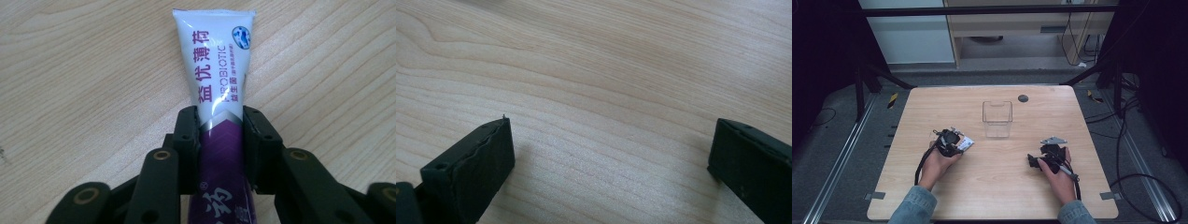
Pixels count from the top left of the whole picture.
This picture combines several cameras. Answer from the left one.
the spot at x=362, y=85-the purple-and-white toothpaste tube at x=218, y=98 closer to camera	the purple-and-white toothpaste tube at x=218, y=98
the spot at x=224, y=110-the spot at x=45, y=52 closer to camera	the spot at x=224, y=110
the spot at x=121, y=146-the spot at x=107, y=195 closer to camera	the spot at x=107, y=195
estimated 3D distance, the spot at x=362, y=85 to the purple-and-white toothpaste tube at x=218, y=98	9 cm
